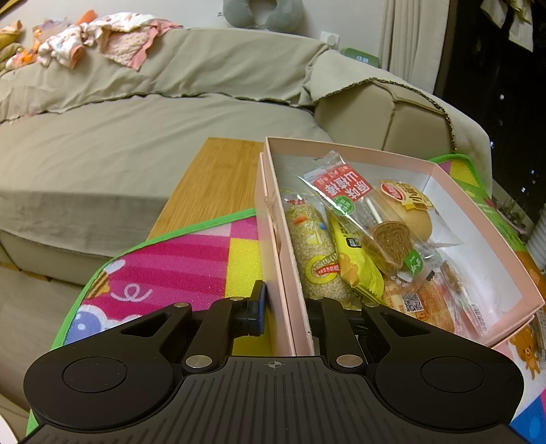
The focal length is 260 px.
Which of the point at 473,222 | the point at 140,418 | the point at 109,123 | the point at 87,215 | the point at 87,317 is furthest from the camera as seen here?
the point at 109,123

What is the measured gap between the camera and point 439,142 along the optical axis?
1.215ft

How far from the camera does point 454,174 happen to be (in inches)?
15.84

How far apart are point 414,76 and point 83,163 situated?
3.151ft

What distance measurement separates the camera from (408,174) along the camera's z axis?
23.3cm

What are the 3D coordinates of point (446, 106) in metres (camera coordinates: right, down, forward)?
(0.320, -0.221, 0.357)

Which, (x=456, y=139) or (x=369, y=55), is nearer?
(x=456, y=139)

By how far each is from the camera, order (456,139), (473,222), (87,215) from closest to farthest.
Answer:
(473,222) < (456,139) < (87,215)

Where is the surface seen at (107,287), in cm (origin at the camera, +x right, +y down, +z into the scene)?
(-11.6, 4.3, 14.7)

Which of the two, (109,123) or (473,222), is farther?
(109,123)

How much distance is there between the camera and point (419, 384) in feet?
0.15

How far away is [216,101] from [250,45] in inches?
10.59

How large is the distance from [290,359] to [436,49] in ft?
2.97

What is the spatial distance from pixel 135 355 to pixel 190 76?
3.193 feet

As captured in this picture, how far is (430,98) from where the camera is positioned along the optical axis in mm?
348

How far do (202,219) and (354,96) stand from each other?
44.4 centimetres

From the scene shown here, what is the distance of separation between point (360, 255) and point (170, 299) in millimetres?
122

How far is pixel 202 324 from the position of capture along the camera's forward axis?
0.250 feet

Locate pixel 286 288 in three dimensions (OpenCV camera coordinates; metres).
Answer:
(0.006, 0.027, 0.106)

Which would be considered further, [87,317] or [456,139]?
[456,139]

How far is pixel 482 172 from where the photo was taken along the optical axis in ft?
1.32

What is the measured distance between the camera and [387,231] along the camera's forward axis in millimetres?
153

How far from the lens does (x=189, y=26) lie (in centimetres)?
77.2
